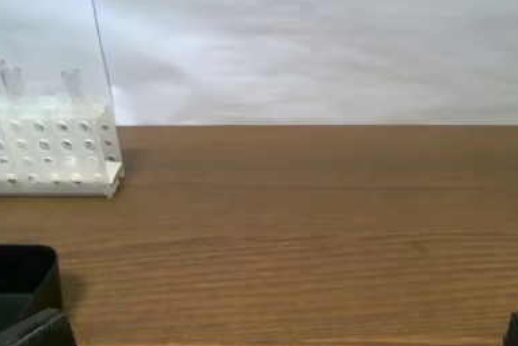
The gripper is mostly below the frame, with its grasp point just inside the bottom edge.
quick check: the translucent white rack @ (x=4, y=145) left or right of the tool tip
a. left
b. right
a
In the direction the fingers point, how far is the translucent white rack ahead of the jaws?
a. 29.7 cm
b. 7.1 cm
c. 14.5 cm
a
